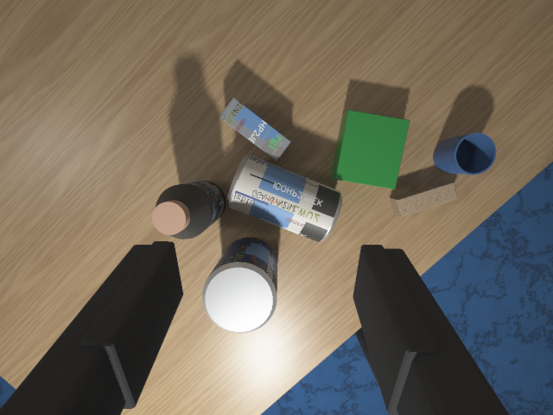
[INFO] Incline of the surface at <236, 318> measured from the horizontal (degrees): 0
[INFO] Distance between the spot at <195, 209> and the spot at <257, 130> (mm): 117
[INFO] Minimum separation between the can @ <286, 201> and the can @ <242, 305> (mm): 31
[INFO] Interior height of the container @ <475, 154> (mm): 43
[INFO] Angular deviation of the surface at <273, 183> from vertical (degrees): 65
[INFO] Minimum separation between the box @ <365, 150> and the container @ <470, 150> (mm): 50
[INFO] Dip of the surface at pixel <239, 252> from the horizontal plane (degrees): 90
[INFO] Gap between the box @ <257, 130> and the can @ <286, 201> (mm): 5
